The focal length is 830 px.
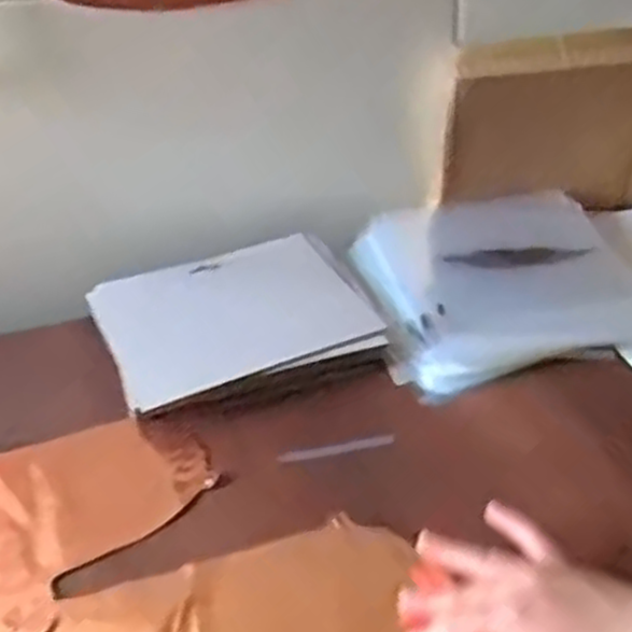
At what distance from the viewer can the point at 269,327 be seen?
68.7cm

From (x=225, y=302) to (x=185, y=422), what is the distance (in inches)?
4.78

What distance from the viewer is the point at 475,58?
2.340ft

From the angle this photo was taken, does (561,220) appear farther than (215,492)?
Yes

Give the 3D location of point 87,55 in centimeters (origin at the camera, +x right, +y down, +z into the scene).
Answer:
(-18.3, -21.3, 73.0)

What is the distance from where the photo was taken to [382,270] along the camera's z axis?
0.743m

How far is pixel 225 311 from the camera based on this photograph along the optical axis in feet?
2.305

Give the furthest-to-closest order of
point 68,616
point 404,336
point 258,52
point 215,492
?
point 258,52 → point 404,336 → point 215,492 → point 68,616

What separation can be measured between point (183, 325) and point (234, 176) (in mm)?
203

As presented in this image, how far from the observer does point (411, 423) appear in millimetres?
632

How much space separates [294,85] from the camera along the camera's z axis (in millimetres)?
768

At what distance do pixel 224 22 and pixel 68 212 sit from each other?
0.743 ft

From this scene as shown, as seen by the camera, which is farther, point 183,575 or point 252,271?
point 252,271

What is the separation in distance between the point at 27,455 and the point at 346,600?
0.853 feet

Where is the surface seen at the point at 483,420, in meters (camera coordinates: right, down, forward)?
(0.130, 0.081, 0.626)

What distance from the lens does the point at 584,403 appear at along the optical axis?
616mm

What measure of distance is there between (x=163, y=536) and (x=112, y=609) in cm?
5.7

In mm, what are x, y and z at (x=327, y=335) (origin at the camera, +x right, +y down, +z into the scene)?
(11, 16, 675)

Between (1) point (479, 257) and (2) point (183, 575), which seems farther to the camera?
(1) point (479, 257)

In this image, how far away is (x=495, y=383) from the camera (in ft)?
2.078

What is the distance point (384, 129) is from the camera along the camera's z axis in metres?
0.778

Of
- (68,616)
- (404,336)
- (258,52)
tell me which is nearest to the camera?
(68,616)

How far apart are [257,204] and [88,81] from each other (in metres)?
0.186
